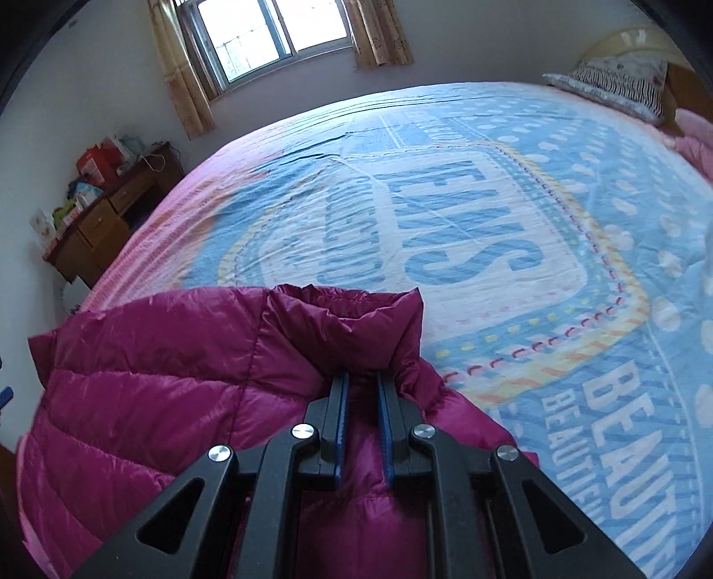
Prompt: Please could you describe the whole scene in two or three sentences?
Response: In the foreground, the dark jaws of a gripper are at the upper edge of a shiny magenta quilted garment. Behind it is a bed with a light blue and pink sheet printed with large letters and dots, and a striped pillow lies at the far right. A window with tan curtains is set in the pale wall at the back, and a wooden desk with assorted items on it stands to the left.

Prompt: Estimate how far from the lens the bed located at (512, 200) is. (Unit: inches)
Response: Looking through the camera, the bed located at (512, 200) is about 7.8 inches away.

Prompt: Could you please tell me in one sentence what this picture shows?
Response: A dark two-fingered gripper is at a magenta quilted puffer garment, with a bed covered in a patterned blue sheet behind it.

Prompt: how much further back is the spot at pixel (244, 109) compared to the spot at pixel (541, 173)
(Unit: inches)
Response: The extra depth of the spot at pixel (244, 109) over the spot at pixel (541, 173) is 42.7 inches.

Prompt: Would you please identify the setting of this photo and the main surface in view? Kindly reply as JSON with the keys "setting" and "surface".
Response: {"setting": "bedroom", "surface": "bed with a patterned, mostly light blue sheet"}

